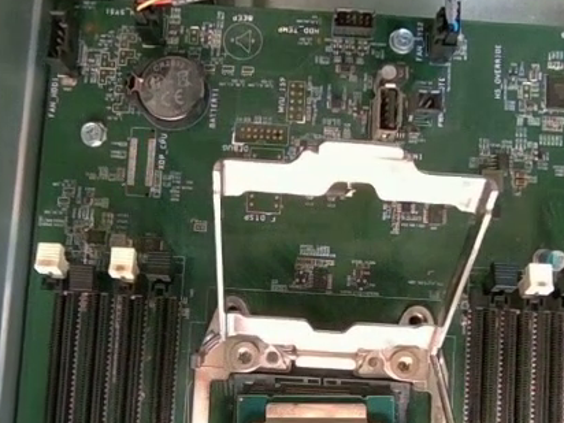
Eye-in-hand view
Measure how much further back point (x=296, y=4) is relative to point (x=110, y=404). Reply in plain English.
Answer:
3.5 centimeters.
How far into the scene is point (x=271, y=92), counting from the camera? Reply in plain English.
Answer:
17.2 centimeters from the camera.
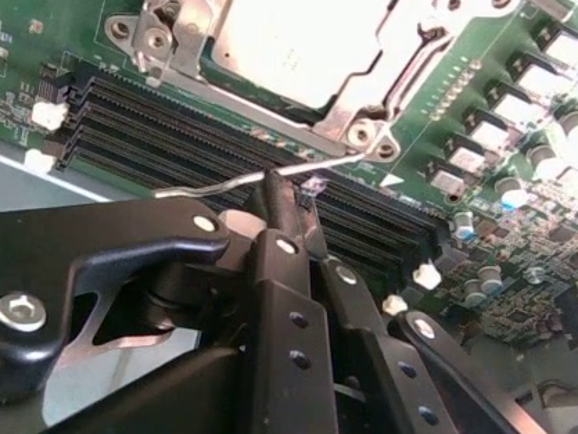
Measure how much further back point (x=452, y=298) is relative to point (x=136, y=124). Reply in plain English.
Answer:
5.2 centimeters.
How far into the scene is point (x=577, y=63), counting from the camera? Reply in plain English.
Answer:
16.5 centimeters from the camera.
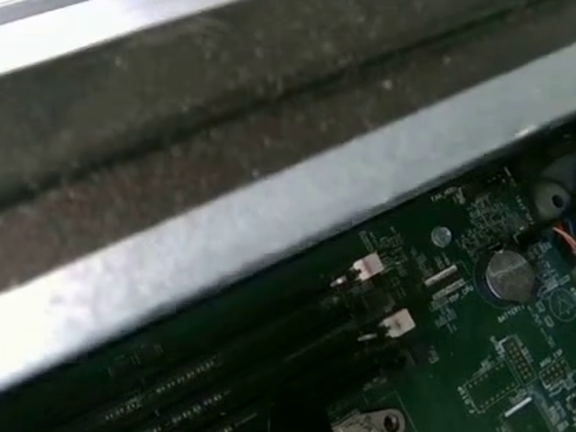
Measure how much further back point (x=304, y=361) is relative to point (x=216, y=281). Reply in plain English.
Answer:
14.7 centimeters.
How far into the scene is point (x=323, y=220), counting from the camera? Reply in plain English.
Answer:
3.9 centimeters from the camera.
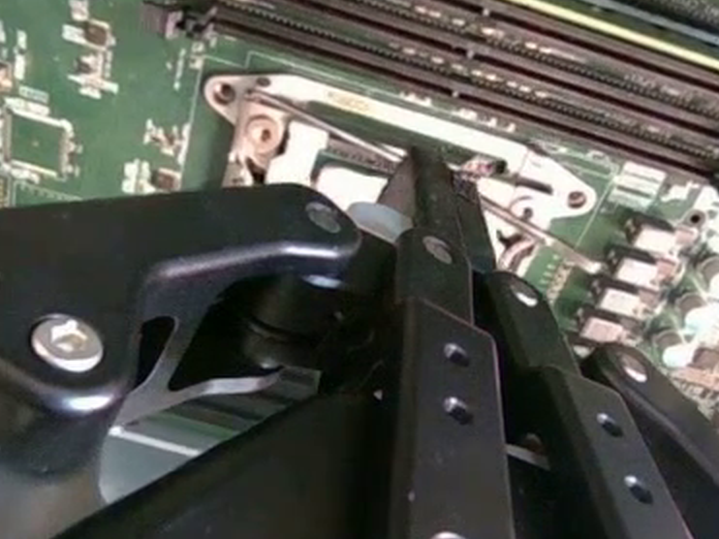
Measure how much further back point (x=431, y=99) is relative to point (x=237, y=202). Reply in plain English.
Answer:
8.1 centimeters.
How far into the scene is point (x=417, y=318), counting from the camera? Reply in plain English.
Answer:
9.7 centimeters from the camera.
